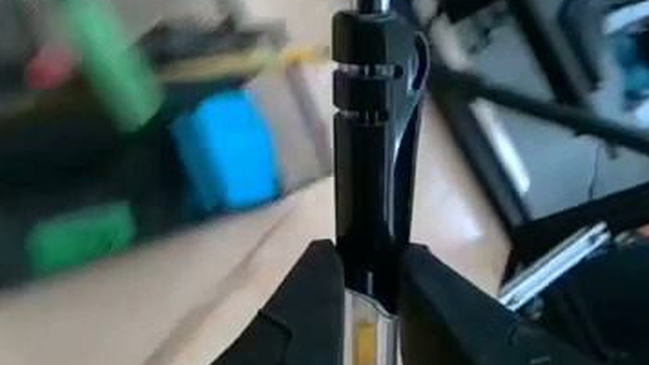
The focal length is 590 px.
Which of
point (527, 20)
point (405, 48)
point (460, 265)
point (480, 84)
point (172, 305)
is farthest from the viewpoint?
point (527, 20)

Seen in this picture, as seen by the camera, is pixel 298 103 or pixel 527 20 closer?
pixel 298 103

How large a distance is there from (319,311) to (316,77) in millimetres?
424

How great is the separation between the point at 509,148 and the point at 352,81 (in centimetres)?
76.3

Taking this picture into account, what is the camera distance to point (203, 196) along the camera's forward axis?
0.338 metres

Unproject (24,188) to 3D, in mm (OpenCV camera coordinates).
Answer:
(-133, 3, 259)

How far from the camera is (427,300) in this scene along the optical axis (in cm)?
8.2

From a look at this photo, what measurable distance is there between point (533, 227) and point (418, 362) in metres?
0.651

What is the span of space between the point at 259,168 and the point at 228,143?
0.026 meters

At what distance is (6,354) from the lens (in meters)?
0.235

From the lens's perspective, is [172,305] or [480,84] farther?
[480,84]

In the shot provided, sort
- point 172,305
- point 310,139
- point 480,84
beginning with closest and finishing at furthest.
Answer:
point 172,305
point 310,139
point 480,84

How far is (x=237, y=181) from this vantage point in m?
0.341

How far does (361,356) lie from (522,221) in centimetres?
66.1

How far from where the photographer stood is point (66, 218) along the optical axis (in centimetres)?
26.9

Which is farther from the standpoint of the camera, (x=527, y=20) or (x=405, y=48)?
(x=527, y=20)

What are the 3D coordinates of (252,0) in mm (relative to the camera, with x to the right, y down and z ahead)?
(-56, -141, 452)

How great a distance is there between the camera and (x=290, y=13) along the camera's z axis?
490 millimetres

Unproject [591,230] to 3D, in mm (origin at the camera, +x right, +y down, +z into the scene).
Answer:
(291, 52, 647)

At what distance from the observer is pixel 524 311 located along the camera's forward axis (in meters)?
0.740

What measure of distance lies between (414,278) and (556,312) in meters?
0.703

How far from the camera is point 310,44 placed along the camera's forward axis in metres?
0.497

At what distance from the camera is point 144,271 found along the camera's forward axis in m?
0.298
